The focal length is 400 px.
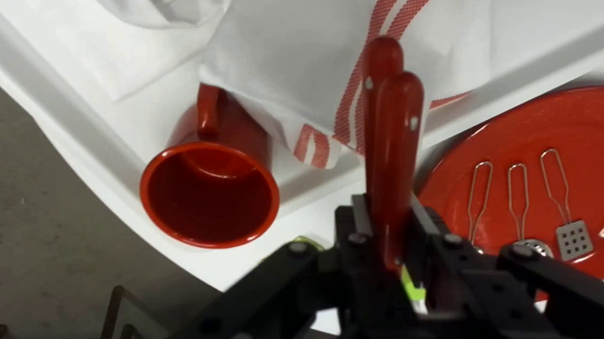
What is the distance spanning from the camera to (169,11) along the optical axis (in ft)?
0.735

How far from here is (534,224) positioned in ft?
1.294

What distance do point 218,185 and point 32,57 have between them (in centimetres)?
16.0

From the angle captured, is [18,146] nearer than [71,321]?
Yes

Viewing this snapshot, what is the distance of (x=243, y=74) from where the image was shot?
18.8cm

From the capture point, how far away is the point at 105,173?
324 mm

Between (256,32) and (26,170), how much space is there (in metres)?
1.341

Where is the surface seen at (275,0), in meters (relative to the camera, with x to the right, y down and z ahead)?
(-0.013, -0.085, 0.201)

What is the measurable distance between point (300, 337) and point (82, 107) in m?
0.279

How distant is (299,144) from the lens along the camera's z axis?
0.781ft

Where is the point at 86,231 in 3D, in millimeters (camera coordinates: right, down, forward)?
(-754, 217, 1400)

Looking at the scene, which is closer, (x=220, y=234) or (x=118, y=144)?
(x=220, y=234)

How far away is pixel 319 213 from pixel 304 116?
0.198m

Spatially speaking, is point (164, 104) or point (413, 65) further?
point (164, 104)

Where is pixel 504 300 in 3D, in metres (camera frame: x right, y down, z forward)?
(0.047, 0.031, 0.092)

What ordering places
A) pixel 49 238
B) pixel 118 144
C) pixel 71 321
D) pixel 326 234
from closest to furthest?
pixel 118 144 < pixel 326 234 < pixel 49 238 < pixel 71 321

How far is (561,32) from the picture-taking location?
29.1 cm

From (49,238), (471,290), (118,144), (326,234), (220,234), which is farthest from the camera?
(49,238)

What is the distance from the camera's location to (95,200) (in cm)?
132.5

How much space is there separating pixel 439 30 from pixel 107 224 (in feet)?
4.626

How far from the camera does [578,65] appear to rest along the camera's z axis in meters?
0.282

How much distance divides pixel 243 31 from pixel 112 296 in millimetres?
1647

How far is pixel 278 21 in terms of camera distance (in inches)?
7.85
